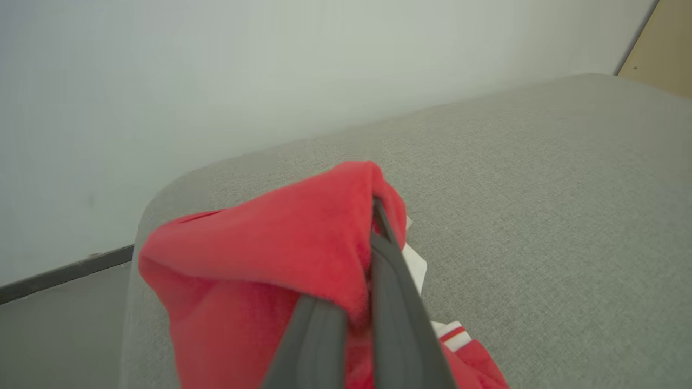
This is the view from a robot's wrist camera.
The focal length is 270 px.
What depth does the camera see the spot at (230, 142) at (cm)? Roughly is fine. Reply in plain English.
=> The photo places the spot at (230, 142) at a depth of 62 cm.
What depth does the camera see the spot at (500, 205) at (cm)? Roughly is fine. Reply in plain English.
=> The photo places the spot at (500, 205) at a depth of 28 cm.
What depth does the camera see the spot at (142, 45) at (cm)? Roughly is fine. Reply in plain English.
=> The photo places the spot at (142, 45) at a depth of 44 cm.
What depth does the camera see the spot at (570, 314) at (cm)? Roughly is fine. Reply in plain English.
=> The photo places the spot at (570, 314) at a depth of 20 cm.
